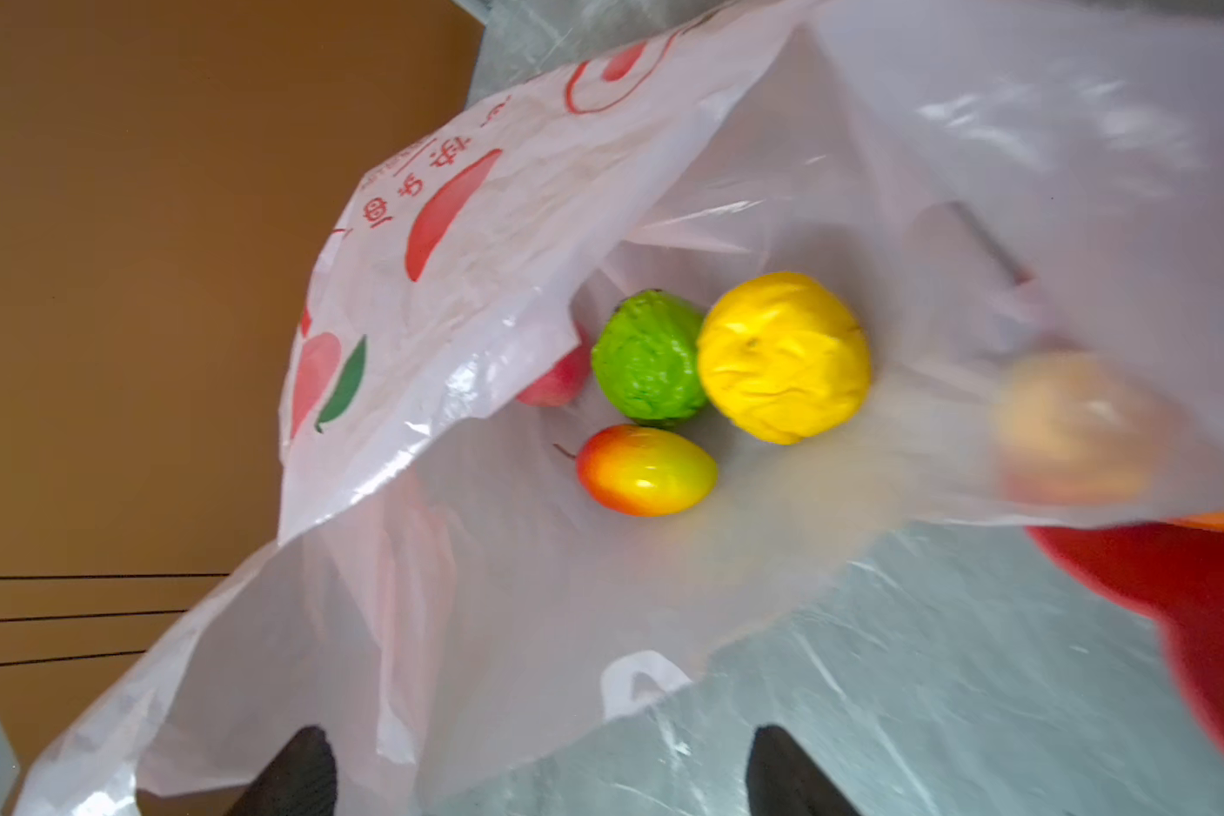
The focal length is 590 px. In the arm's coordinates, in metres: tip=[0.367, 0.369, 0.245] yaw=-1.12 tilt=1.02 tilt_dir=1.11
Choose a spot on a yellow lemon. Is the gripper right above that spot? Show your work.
Yellow lemon: at (784, 357)
Spot straight below the gripper: (916, 650)
Offset right in the picture ≈ -0.019 m
Offset up in the picture ≈ 0.116 m
Picture right, in the arm's axes = (cos(yaw), sin(yaw)) = (cos(-1.12), sin(-1.12)) = (0.436, -0.900)
Picture up, in the arm's axes = (-sin(yaw), cos(yaw)) = (0.900, 0.436)
Move = offset right · picture right + offset up · picture up = -0.019 · (0.436, -0.900) + 0.116 · (0.900, 0.436) = (0.096, 0.068) m
New position = tip + move = (0.367, 0.369) + (0.096, 0.068) = (0.463, 0.437) m
Length of the move = √(0.096² + 0.068²) = 0.118 m
Lined up (within 0.02 m)? 0.118 ≥ 0.02, so no
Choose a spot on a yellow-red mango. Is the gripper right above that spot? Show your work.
Yellow-red mango: at (645, 470)
Spot straight below the gripper: (916, 650)
Offset right in the picture ≈ -0.099 m
Offset up in the picture ≈ 0.081 m
Picture right, in the arm's axes = (cos(yaw), sin(yaw)) = (cos(-1.12), sin(-1.12)) = (0.436, -0.900)
Picture up, in the arm's axes = (-sin(yaw), cos(yaw)) = (0.900, 0.436)
Move = offset right · picture right + offset up · picture up = -0.099 · (0.436, -0.900) + 0.081 · (0.900, 0.436) = (0.030, 0.124) m
New position = tip + move = (0.367, 0.369) + (0.030, 0.124) = (0.397, 0.493) m
Length of the move = √(0.030² + 0.124²) = 0.128 m
Lined up (within 0.02 m)? 0.128 ≥ 0.02, so no
